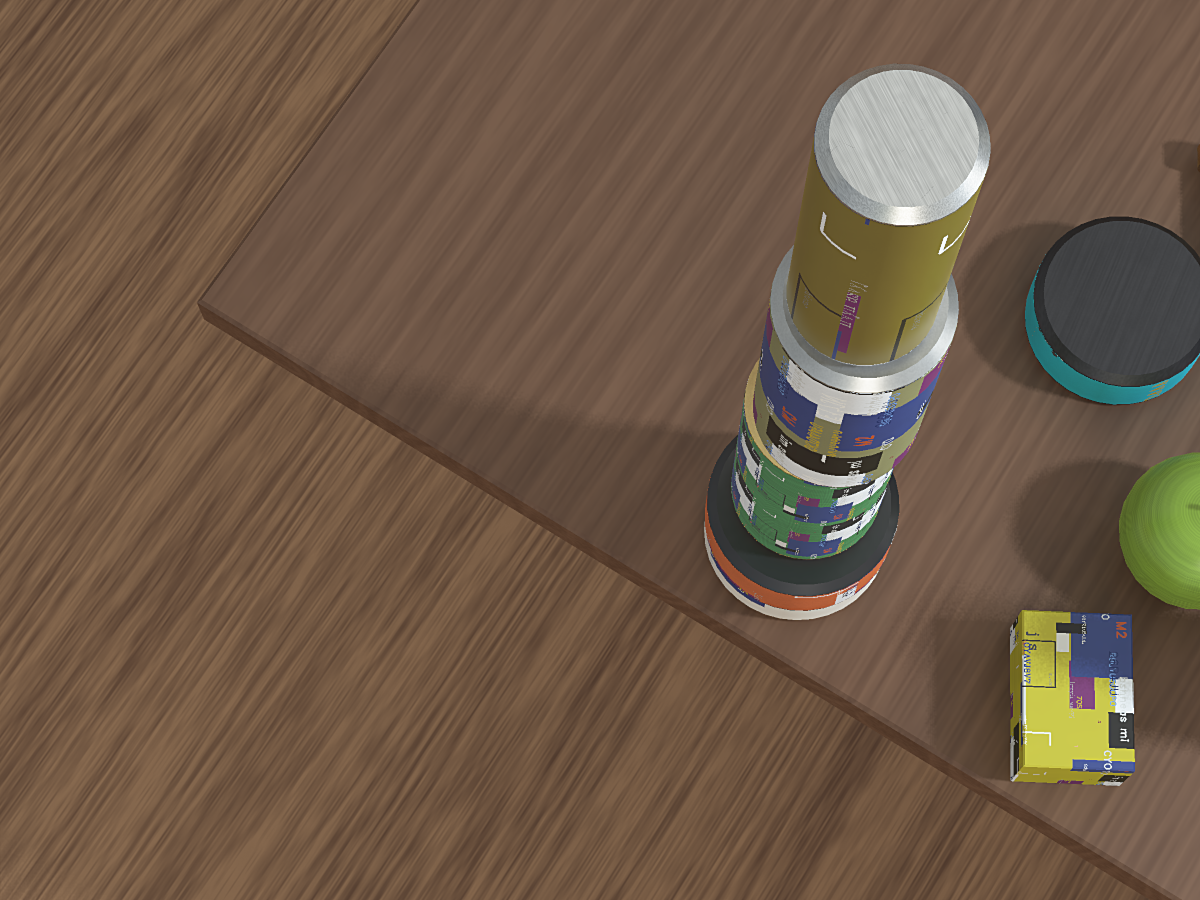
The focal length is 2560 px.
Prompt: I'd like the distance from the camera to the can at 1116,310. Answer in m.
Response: The camera is 1.189 m from the can at 1116,310.

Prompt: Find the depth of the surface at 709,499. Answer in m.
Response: Estimated at 1.129 m.

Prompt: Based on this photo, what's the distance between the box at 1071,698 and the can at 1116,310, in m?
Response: Looks like 0.187 m.

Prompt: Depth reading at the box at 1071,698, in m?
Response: It's 1.131 m away.

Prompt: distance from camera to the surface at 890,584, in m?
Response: 1.186 m from the camera.

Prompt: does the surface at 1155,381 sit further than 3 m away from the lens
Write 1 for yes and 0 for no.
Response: 0

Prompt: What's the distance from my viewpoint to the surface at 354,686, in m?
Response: 1.871 m.

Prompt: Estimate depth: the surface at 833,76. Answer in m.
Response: About 1.264 m.

